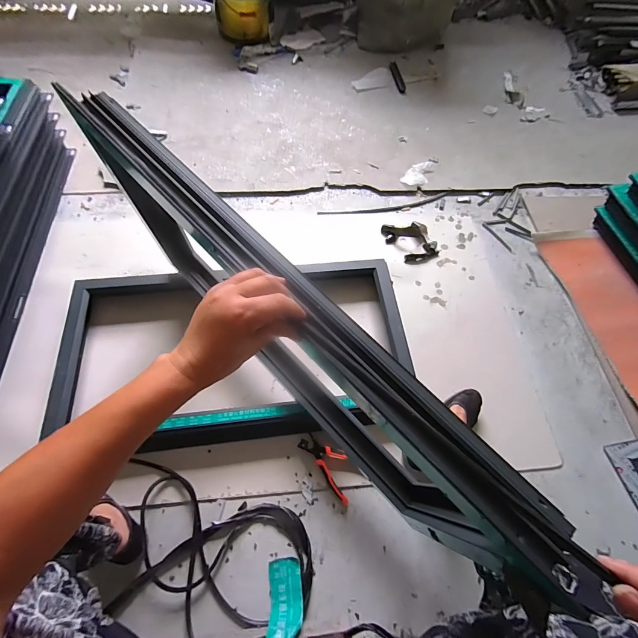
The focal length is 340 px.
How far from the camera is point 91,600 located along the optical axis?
40.8 centimetres

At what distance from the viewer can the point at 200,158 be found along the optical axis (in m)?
1.246

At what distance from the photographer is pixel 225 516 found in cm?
74.6

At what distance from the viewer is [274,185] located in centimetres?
120.2

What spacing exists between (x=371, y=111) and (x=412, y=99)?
0.220 m

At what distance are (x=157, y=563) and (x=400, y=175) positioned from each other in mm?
1356

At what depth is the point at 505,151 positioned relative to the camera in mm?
1401

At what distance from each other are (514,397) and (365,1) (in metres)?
1.874

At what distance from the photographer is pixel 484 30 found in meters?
1.836

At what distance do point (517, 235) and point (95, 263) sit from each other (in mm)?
1396

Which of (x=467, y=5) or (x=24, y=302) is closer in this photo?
(x=24, y=302)

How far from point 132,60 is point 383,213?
1348 millimetres

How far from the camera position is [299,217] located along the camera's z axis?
3.834 feet

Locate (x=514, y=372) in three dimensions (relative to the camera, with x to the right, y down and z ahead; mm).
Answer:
(552, 150, 948)

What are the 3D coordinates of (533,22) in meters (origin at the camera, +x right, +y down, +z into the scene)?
(1.252, -1.729, 1.958)

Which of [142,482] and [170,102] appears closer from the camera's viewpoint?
[142,482]

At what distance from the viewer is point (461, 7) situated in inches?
74.49

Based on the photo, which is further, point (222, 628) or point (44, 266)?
point (44, 266)

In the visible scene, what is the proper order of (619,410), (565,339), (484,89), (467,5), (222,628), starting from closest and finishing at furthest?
(222,628)
(619,410)
(565,339)
(484,89)
(467,5)

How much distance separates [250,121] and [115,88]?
59.0 cm

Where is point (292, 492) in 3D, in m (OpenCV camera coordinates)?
(-0.060, 0.399, 0.772)

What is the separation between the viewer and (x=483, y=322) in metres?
1.021

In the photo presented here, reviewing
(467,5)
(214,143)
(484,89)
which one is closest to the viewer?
(214,143)
